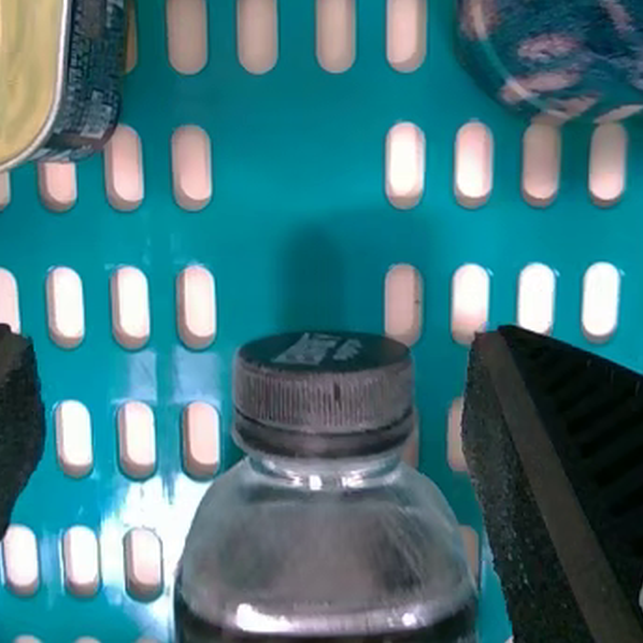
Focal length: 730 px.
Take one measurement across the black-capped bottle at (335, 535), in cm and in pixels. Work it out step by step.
Physical span ≈ 5.9 cm
Opposite edges: (187, 535), (460, 535)
Span in pixels = 460 - 187 = 273 px
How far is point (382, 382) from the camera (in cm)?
14.5
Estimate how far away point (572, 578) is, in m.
0.07
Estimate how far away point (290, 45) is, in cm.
18.6
